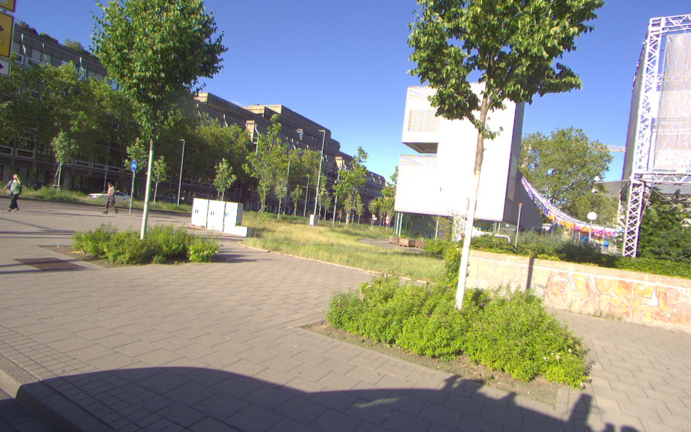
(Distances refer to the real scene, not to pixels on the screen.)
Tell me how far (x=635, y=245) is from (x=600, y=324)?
8.94m

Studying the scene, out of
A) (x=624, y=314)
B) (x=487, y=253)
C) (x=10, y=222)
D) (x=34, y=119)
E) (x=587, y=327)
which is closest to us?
(x=587, y=327)

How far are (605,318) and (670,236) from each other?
8.18 metres

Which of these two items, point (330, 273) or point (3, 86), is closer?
point (330, 273)

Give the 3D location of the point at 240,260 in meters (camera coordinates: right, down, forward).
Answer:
(-2.54, 1.04, 9.65)

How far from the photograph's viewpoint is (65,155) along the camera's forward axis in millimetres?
38391

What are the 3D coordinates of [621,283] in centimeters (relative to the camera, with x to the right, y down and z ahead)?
(524, 125, 733)

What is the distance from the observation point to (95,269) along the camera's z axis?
699cm

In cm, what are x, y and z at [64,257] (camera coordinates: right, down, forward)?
(-544, 77, 783)

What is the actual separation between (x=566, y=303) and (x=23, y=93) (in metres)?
70.2

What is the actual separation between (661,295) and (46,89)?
209ft

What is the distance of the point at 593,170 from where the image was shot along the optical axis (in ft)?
216

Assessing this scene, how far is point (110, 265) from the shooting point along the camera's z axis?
751 cm

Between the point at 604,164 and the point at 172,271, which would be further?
the point at 604,164

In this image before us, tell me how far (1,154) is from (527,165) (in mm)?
85898

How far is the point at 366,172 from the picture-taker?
126 ft

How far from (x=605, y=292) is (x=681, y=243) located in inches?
306

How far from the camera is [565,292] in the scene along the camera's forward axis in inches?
308

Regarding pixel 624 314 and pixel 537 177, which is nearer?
pixel 624 314

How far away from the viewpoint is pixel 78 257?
8.00 meters

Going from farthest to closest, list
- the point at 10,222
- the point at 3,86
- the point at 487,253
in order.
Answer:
1. the point at 3,86
2. the point at 10,222
3. the point at 487,253

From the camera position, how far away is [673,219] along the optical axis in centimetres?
1351

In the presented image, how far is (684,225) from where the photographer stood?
13.2 m
